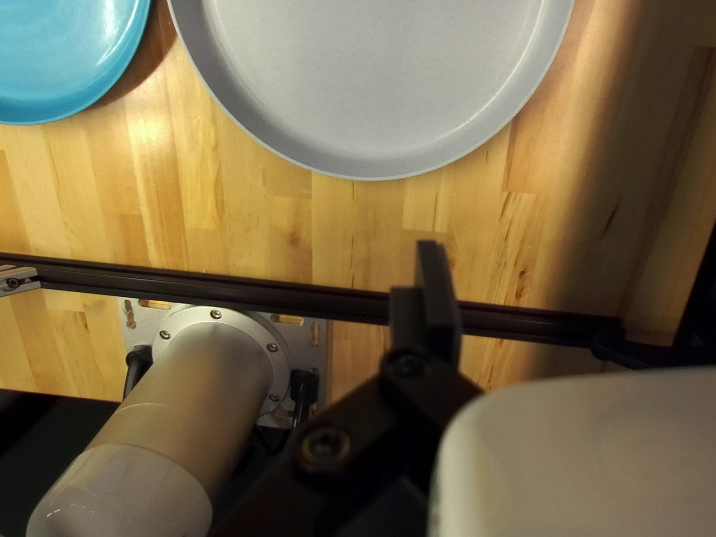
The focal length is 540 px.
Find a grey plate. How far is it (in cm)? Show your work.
Pixel: (371, 71)
Edges: (210, 90), (534, 90)
Size in pixels = 534 - 210 = 324 px
Physical size ≈ 21.4 cm
Distance from the camera = focal length · physical size / size in pixels = 540 · 21.4 / 324 = 35.7 cm
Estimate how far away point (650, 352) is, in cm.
40.8
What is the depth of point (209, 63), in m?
0.359
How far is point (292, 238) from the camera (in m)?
0.431
